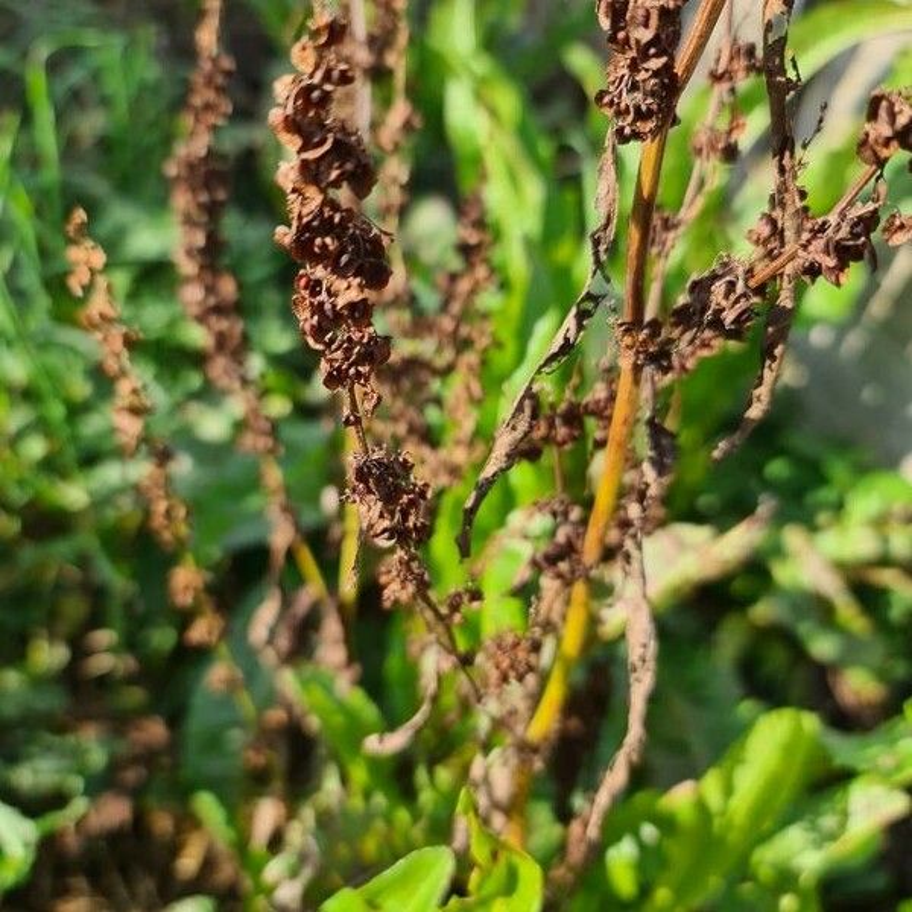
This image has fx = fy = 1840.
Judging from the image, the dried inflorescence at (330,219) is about 5.6 cm long.
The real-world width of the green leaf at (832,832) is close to 1.6 cm.
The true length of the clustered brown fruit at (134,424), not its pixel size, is 8.9 cm.
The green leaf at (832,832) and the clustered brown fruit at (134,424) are 16.7 cm apart.
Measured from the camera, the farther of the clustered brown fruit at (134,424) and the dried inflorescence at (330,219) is the clustered brown fruit.
